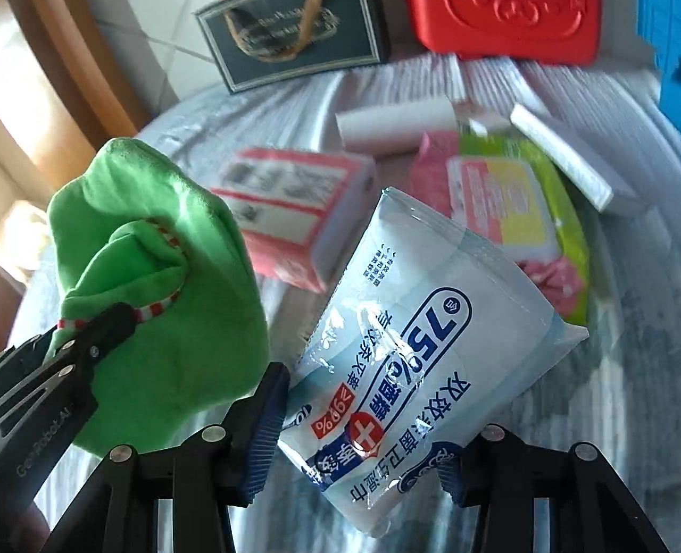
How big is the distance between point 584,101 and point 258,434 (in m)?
0.463

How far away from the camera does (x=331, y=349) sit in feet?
0.312

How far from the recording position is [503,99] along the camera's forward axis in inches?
11.92

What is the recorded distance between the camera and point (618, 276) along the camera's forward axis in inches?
6.12

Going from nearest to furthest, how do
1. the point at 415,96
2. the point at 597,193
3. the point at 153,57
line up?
the point at 597,193, the point at 415,96, the point at 153,57

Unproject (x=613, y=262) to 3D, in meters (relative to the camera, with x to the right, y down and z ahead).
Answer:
(0.180, -0.010, 0.162)

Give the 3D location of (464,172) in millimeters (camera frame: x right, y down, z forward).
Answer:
(78, -67, 192)

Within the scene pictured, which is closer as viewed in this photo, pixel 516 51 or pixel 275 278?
pixel 275 278

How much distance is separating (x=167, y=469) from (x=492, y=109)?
0.386 metres

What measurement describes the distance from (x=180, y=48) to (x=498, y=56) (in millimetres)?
649

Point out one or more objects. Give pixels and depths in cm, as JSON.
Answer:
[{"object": "white roll", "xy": [398, 125], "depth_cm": 25.8}]

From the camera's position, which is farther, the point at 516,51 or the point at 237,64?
the point at 237,64

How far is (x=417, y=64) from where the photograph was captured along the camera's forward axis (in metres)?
0.407

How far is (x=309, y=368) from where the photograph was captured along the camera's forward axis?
102 mm

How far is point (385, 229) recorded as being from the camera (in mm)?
83

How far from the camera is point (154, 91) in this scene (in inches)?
24.98

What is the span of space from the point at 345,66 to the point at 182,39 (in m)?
0.416

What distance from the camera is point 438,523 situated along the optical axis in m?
0.115
